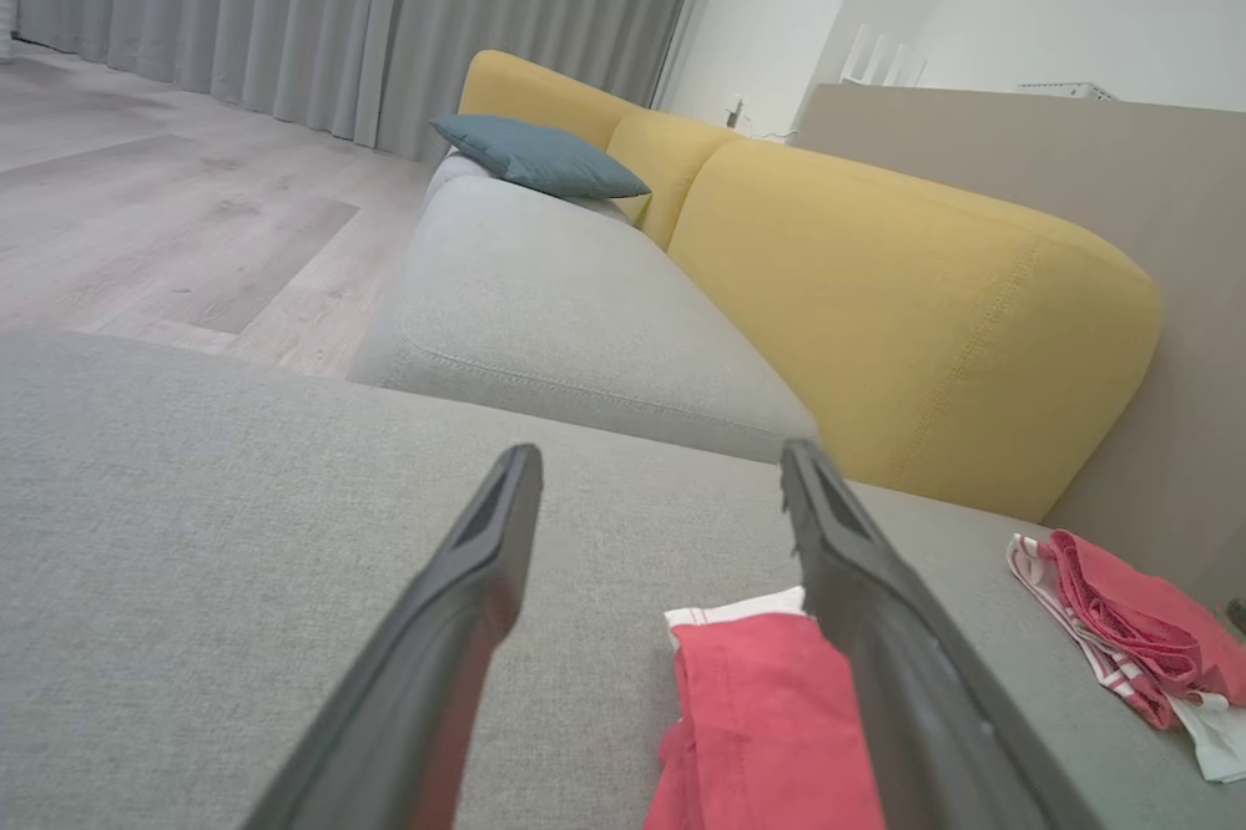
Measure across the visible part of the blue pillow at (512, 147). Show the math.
Physical size ≈ 65.7 cm
Edge pixels: (431, 120), (647, 193)
Size in pixels = √((647 − 431)² + (193 − 120)²) = 228 px
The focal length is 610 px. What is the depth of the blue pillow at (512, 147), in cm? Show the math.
Depth = focal length × physical size / size in pixels = 610 × 65.7 / 228 = 175.8 cm
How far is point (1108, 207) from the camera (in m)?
0.878
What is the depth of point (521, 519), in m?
0.092
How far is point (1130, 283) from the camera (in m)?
0.697
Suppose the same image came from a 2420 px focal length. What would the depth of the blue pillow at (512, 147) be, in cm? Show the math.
Depth = focal length × physical size / size in pixels = 2420 × 65.7 / 228 = 697.3 cm
